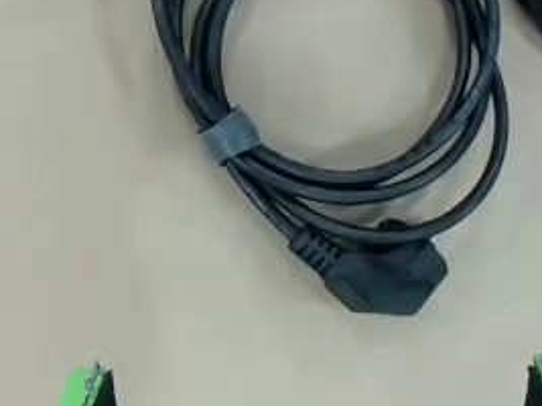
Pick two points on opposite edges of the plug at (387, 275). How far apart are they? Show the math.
True size: about 5.3 cm
Edges: (315, 270), (440, 280)
Size in the image = sqrt((440 - 315)^2 + (280 - 270)^2) = 125 px
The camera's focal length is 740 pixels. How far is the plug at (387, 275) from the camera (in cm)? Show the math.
Depth = focal length * true size / size in the image = 740 * 5.3 / 125 = 31.4 cm
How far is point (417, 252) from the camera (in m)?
0.30
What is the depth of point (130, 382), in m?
0.29
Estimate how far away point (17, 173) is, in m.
0.27
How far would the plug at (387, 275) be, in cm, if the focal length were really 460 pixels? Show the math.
Depth = focal length * true size / size in the image = 460 * 5.3 / 125 = 19.5 cm
